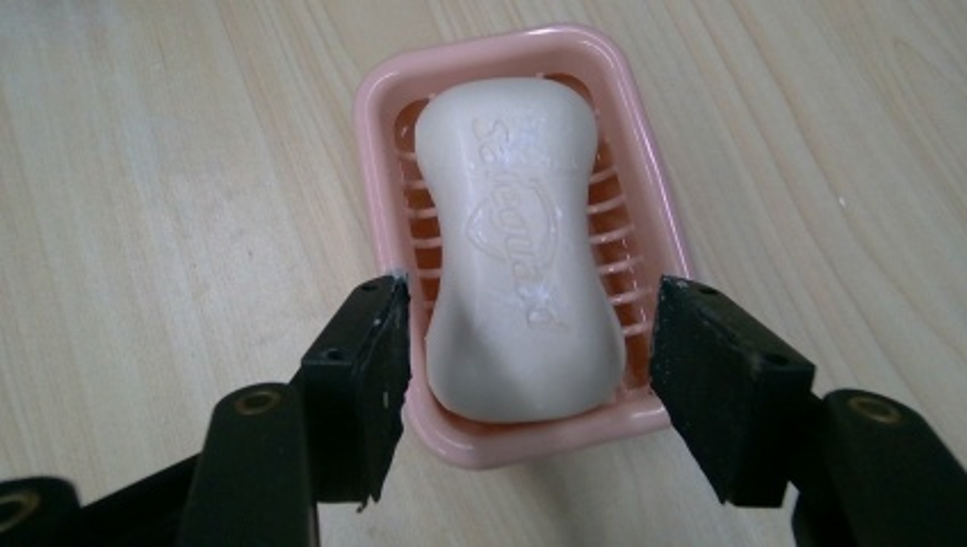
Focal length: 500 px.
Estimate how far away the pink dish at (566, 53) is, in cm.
14.3
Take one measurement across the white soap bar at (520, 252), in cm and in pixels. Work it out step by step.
True size ~ 9.1 cm
Opposite edges: (511, 78), (529, 419)
Size in the image = sqrt((529 - 511)**2 + (419 - 78)**2) = 341 px
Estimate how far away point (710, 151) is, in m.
0.178
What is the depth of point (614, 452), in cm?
15.9
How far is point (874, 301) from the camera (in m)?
0.170
